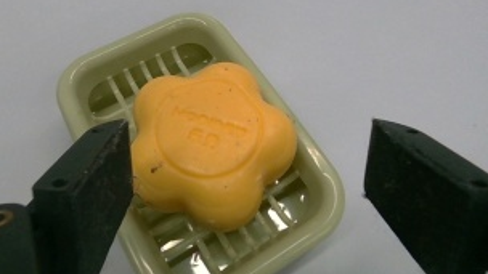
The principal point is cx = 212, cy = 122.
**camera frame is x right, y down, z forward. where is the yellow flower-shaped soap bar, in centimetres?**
[0.1, 0.7, 12.0]

